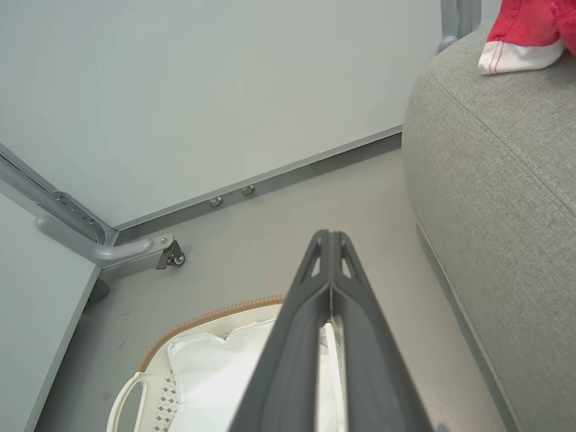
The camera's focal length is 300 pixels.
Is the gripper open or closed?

Closed

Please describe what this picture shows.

A dark gripper is positioned above a white basket with a light lining on a grey floor, beside a grey upholstered piece of furniture with a red and white cloth on it, with wheeled white panels in the background.

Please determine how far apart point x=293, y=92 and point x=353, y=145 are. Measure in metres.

roughly 0.196 m

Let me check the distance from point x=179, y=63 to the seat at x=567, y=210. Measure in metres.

roughly 0.624 m

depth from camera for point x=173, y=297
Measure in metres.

roughly 0.716 m

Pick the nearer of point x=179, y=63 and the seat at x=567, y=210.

the seat at x=567, y=210

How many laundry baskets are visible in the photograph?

One basket

